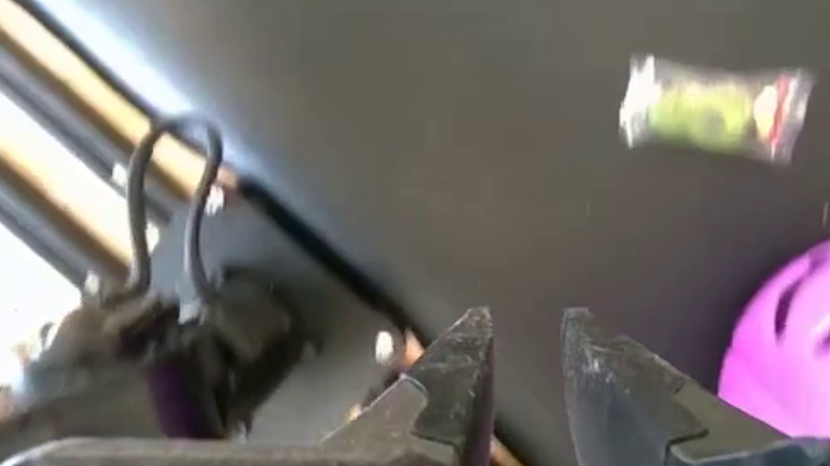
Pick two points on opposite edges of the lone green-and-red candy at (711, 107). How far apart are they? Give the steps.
Real size ≈ 8.3 cm
Edges: (624, 98), (803, 118)
Apparent size = √((803 - 624)² + (118 - 98)²) = 180 px
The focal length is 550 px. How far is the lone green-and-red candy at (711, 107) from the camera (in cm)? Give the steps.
Depth = focal length · real size / apparent size = 550 · 8.3 / 180 = 25.4 cm
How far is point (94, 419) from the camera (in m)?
0.135
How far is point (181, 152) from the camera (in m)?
0.277
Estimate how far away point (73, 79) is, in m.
0.277
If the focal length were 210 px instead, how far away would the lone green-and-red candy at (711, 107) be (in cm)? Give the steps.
Depth = focal length · real size / apparent size = 210 · 8.3 / 180 = 9.7 cm
